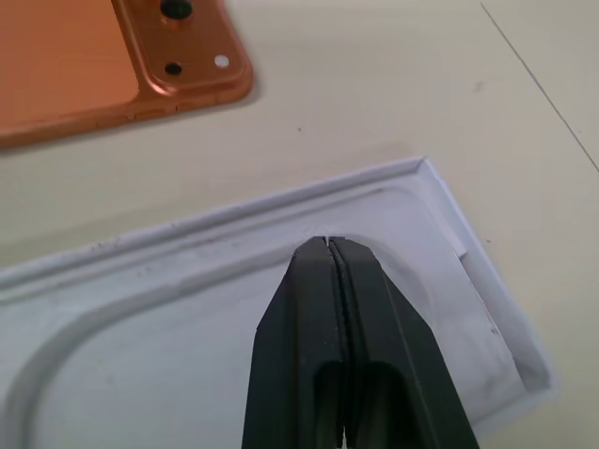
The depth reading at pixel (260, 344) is 6 cm.
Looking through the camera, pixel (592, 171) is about 19 cm away.
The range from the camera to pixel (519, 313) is 12 cm.
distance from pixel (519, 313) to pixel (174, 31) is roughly 16 cm
